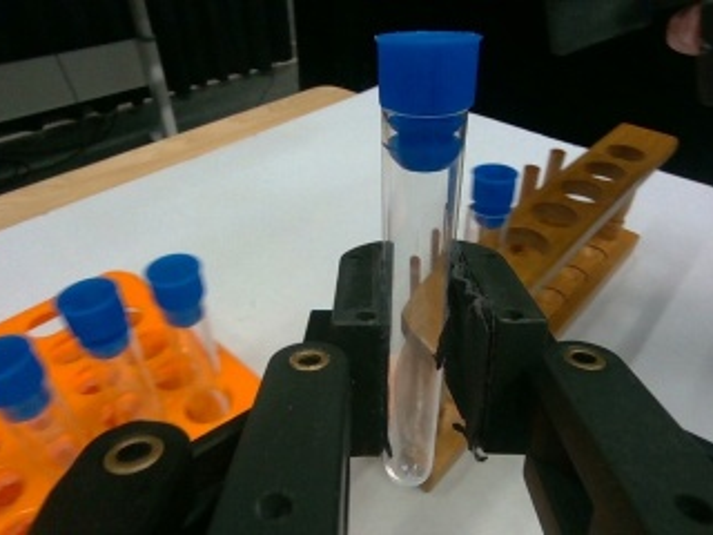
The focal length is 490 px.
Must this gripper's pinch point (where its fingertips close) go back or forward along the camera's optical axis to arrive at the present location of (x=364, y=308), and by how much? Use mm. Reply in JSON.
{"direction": "back", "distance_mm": 31}

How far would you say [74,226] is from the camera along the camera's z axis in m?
0.37

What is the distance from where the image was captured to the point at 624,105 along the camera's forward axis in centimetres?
86.8

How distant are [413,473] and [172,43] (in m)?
2.39

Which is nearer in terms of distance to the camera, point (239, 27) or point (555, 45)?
point (555, 45)

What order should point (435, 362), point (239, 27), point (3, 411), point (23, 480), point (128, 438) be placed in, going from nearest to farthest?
1. point (128, 438)
2. point (435, 362)
3. point (3, 411)
4. point (23, 480)
5. point (239, 27)

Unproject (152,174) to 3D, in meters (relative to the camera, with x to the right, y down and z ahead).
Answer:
(-0.177, -0.081, 0.427)

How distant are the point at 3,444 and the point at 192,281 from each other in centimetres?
10.2

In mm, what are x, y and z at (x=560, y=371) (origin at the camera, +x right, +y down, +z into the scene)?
(29, 15, 68)

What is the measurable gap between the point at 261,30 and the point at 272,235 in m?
2.38

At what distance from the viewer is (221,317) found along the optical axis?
292 mm

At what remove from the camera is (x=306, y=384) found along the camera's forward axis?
0.07 m

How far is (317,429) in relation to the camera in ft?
0.19

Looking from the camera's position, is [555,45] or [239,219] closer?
[555,45]

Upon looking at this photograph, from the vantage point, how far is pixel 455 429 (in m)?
0.20

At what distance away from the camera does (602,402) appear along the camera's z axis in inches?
2.42

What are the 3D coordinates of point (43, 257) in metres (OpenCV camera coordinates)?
(-0.214, -0.007, 0.336)

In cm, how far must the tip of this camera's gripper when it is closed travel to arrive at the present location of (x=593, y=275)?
23.1

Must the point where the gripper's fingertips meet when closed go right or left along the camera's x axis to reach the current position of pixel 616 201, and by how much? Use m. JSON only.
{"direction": "right", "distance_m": 0.114}

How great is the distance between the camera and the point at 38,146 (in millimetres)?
1859

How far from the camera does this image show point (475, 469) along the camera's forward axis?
0.709 feet

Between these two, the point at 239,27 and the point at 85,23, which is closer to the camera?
the point at 85,23

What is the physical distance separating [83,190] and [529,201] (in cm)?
39.5

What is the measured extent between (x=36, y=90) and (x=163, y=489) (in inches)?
71.71

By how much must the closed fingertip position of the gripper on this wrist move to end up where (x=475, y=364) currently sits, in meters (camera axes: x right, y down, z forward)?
(0.007, 0.008, -0.033)

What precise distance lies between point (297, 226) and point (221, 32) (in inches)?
88.13

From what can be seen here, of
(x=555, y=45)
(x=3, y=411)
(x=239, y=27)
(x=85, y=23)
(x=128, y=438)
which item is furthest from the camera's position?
(x=239, y=27)
